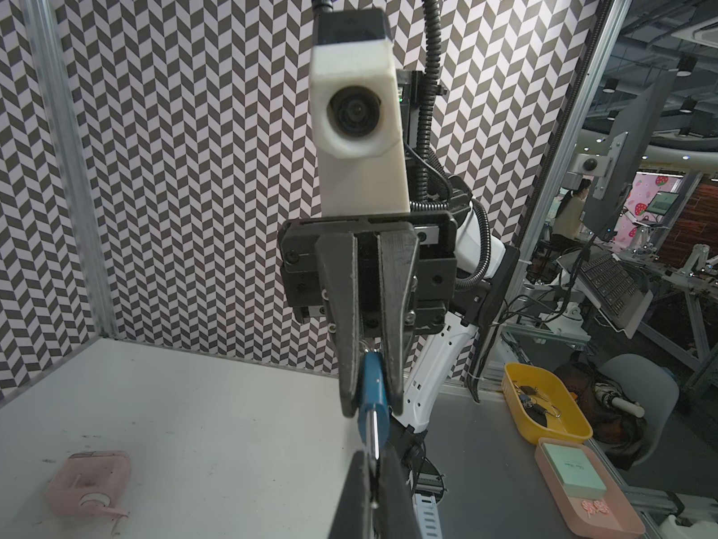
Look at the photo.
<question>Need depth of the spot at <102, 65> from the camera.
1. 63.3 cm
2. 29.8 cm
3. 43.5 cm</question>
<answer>1. 63.3 cm</answer>
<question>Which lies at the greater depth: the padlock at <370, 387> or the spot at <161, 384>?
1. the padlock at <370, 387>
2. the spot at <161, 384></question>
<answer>2. the spot at <161, 384></answer>
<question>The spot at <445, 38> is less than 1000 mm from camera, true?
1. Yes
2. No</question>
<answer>1. Yes</answer>
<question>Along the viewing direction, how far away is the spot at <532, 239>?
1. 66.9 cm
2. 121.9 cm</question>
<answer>1. 66.9 cm</answer>
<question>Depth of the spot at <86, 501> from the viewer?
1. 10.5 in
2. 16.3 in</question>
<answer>2. 16.3 in</answer>
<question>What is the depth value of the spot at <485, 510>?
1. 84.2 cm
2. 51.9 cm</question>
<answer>2. 51.9 cm</answer>
